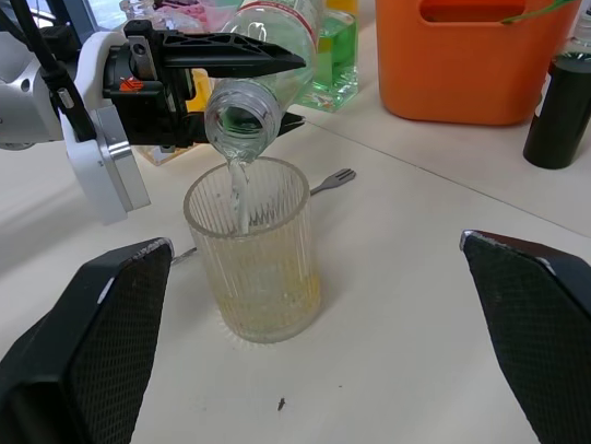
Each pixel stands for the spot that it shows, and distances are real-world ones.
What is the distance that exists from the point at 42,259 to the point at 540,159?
418 millimetres

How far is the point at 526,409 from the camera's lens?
0.266 ft

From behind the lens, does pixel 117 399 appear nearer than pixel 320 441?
Yes

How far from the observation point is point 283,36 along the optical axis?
0.856 ft

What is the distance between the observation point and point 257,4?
0.871 ft

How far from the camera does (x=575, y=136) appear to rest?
341mm

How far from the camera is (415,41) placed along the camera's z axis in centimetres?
37.3

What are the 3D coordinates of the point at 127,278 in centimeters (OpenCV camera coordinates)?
(-3.0, 1.0, 7.4)

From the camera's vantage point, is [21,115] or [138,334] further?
[21,115]

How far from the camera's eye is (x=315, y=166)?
15.75 inches

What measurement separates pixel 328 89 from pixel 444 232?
0.707 feet

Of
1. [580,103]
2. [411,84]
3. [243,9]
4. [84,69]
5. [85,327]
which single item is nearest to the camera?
[85,327]

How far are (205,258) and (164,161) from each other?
9.25 inches

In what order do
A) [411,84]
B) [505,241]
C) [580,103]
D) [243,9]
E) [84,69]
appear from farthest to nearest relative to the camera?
1. [411,84]
2. [580,103]
3. [243,9]
4. [84,69]
5. [505,241]

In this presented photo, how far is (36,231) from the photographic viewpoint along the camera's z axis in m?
0.36

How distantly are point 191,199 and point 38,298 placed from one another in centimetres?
17.5

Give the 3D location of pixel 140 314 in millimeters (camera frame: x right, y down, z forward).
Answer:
(-29, 17, 80)

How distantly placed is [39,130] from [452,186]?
305 mm

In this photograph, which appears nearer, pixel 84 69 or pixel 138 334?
pixel 138 334

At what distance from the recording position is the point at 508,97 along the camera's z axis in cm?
38.4

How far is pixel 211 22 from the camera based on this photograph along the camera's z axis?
1.697ft

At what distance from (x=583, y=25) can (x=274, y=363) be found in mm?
306

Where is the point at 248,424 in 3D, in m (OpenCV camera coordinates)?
(-0.026, 0.111, 0.232)
